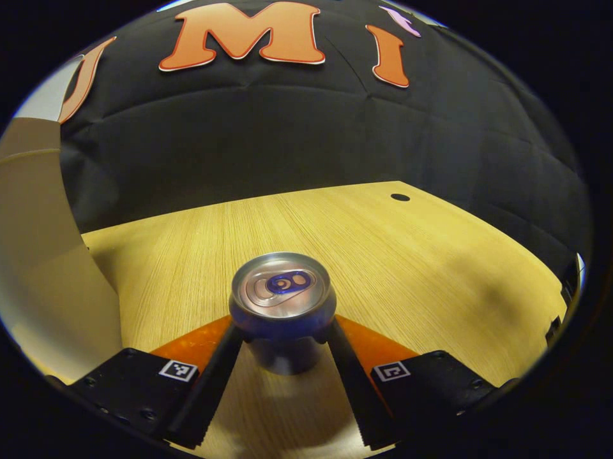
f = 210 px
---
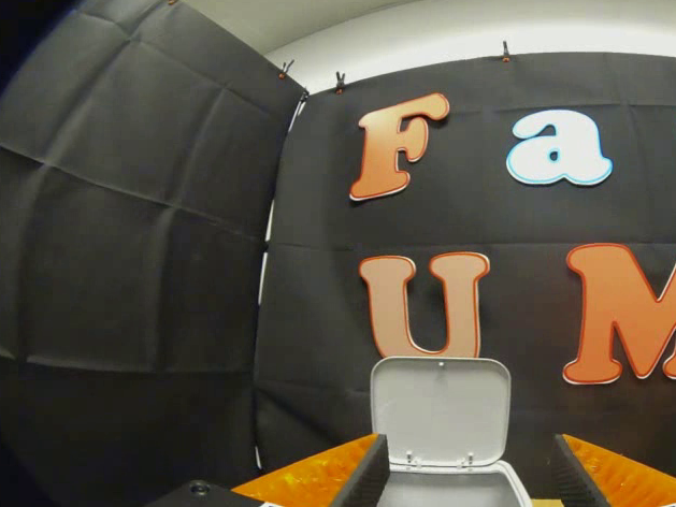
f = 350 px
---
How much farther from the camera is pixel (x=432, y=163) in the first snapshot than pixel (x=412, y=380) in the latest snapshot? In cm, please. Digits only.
19.2

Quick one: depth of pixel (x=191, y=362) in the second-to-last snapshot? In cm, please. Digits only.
6.9

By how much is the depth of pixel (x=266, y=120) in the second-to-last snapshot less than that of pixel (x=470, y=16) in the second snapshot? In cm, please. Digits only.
61.1

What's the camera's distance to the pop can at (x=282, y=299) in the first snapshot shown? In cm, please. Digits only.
10.3

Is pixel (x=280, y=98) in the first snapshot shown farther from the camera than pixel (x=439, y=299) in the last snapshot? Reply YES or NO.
NO.

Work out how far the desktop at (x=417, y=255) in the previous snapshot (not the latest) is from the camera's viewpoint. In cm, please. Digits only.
31.0

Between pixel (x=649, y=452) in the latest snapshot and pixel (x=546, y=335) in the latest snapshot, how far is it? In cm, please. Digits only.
42.5

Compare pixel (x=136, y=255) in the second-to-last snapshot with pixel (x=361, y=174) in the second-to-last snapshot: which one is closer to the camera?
pixel (x=136, y=255) in the second-to-last snapshot

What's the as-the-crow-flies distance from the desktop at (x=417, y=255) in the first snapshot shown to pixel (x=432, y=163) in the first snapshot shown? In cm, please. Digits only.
57.4

